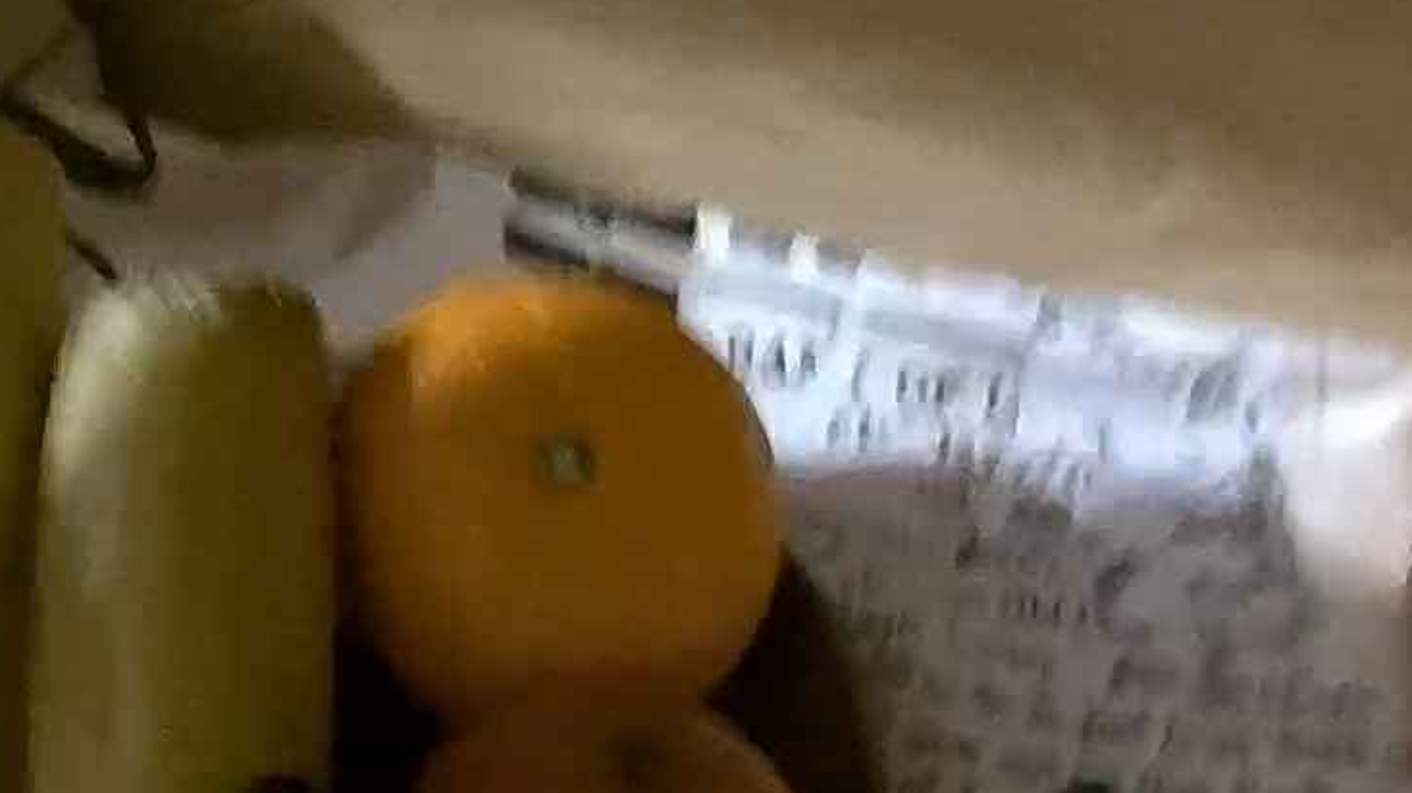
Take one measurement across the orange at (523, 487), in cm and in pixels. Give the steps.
Actual size ≈ 5.5 cm
Opposite edges: (346, 500), (769, 470)
Size in the image = sqrt((769 - 346)^2 + (500 - 470)^2) = 424 px
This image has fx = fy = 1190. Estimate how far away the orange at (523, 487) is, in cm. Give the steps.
Depth = focal length * actual size / size in the image = 1190 * 5.5 / 424 = 15.4 cm
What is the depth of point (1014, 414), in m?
0.232
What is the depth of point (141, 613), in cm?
12.0
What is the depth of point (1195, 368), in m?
0.217
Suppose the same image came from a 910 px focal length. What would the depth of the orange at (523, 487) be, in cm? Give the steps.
Depth = focal length * actual size / size in the image = 910 * 5.5 / 424 = 11.8 cm
